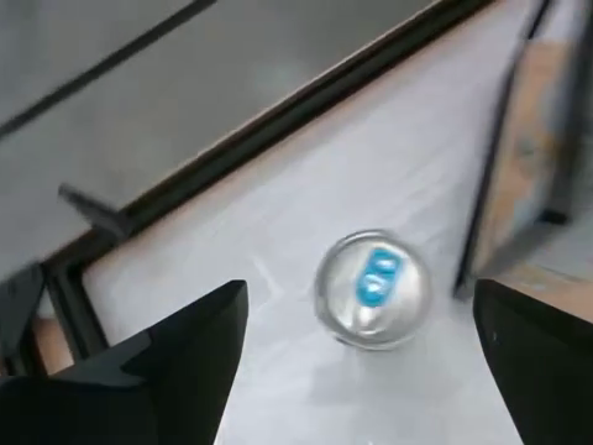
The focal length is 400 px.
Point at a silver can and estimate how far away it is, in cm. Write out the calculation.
Pixel: (372, 276)
Endpoints: (329, 252), (415, 329)
Apparent size = sqrt((415 - 329)^2 + (329 - 252)^2) = 115 px
Real size ≈ 5.3 cm
Depth = focal length * real size / apparent size = 400 * 5.3 / 115 = 18.4 cm
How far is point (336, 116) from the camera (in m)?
0.358
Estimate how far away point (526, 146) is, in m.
0.274
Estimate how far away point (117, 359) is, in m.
0.064
